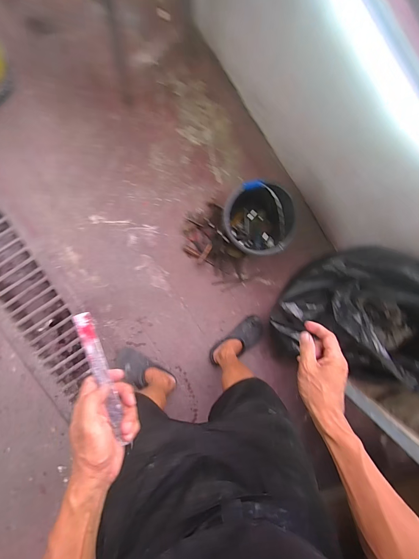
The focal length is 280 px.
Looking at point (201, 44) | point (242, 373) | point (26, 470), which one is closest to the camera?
point (242, 373)

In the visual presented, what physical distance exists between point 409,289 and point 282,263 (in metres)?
0.581

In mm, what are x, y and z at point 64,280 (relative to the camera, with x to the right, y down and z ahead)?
(-605, 4, 1178)

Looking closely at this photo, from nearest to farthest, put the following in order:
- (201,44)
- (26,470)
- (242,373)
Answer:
(242,373) < (201,44) < (26,470)

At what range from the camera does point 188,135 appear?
122.9 centimetres

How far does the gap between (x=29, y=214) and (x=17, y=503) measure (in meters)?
1.278

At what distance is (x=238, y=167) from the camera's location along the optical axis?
1.325m

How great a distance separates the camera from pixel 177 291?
122.7 cm

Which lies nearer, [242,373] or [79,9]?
[242,373]

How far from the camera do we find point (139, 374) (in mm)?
1120

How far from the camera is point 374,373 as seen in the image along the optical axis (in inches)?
35.15

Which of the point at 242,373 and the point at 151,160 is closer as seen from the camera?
the point at 242,373

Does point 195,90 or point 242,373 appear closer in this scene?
point 242,373

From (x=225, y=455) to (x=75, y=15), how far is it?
1.690m

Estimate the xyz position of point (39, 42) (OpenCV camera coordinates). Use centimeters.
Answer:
(-72.0, -100.3, 119.0)

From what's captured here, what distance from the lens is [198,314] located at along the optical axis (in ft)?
4.079

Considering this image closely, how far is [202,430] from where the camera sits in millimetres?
613

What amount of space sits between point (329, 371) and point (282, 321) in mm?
618

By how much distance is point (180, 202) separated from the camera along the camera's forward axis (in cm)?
123.6

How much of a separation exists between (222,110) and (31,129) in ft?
2.667

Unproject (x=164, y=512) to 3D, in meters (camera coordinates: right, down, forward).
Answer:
(-0.077, 0.394, 0.476)

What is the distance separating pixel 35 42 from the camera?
46.78 inches

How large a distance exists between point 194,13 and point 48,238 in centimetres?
104.6
